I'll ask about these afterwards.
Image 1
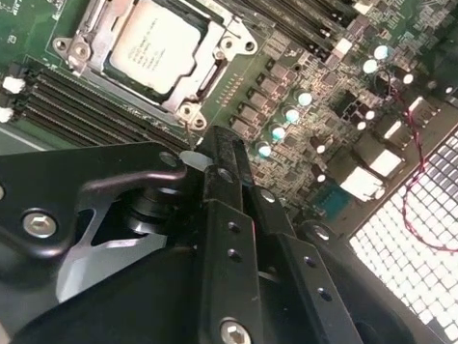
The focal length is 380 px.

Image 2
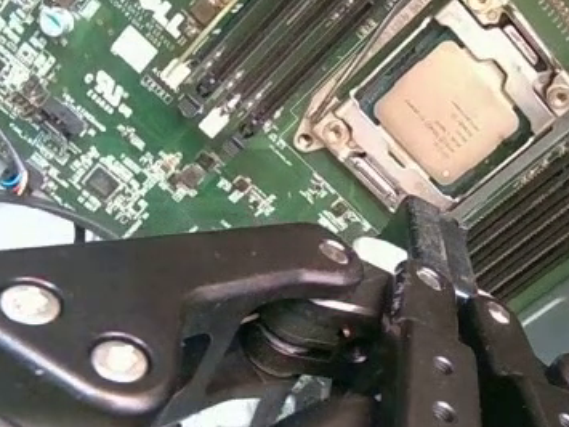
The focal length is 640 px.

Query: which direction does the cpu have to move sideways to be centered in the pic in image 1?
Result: Right.
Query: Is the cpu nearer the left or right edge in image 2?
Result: Right.
